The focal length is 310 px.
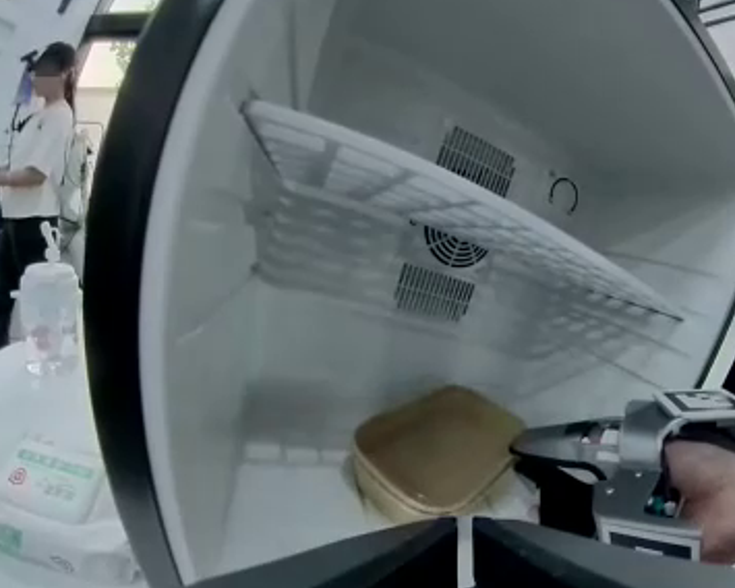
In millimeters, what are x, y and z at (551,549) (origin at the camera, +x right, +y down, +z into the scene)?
(43, 64, 51)

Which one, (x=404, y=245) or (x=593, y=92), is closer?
(x=593, y=92)

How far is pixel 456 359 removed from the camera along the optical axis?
1.177 feet

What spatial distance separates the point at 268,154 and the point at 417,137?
17.0 cm

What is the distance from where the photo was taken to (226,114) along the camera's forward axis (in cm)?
10.2

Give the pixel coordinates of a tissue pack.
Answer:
[38, 495]

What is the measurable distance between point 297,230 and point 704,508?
360 mm

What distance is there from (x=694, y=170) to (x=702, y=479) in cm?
29.0

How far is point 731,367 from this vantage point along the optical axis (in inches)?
5.80

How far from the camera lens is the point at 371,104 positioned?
28.5 cm

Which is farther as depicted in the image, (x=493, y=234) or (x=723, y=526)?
(x=493, y=234)

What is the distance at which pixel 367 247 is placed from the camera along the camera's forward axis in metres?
0.31

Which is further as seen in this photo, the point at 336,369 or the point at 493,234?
the point at 336,369

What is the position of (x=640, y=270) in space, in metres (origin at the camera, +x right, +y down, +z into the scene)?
(0.283, -0.041, 0.254)

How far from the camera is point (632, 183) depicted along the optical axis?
279 mm

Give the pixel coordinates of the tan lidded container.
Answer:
(431, 452)

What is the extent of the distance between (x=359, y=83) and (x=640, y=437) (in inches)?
14.11

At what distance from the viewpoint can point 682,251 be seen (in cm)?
21.1

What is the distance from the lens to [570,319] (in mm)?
332
